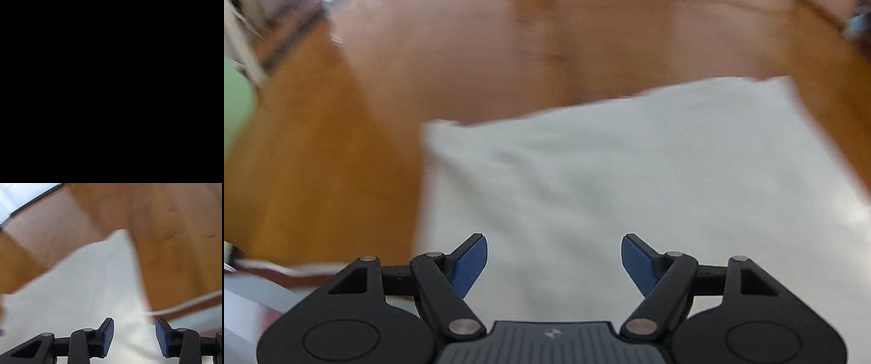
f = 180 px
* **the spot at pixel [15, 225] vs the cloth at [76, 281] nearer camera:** the cloth at [76, 281]
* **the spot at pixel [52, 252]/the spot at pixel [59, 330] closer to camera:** the spot at pixel [59, 330]
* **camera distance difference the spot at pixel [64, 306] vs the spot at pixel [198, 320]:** 17.1 cm
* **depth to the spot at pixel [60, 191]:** 109.5 cm
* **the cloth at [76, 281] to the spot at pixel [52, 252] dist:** 24.6 cm
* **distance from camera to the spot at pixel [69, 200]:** 89.4 cm
